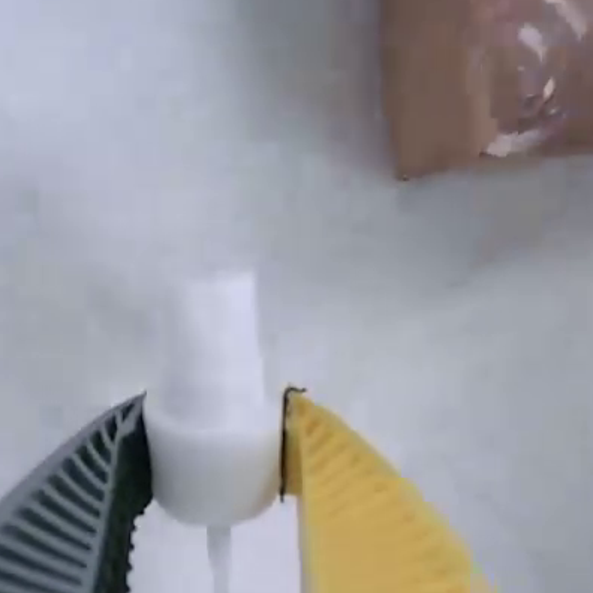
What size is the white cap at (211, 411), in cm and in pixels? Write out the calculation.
Physical size ≈ 4.2 cm
Endpoints: (194, 282), (226, 524)
Size in the image = √((226 − 194)² + (524 − 282)²) = 244 px
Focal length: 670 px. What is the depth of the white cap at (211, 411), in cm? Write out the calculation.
Distance = focal length × physical size / size in the image = 670 × 4.2 / 244 = 11.5 cm
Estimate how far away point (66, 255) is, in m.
0.174
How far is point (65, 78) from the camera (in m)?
0.170
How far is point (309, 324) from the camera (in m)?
0.177
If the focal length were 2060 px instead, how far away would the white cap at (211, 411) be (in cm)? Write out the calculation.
Distance = focal length × physical size / size in the image = 2060 × 4.2 / 244 = 35.5 cm
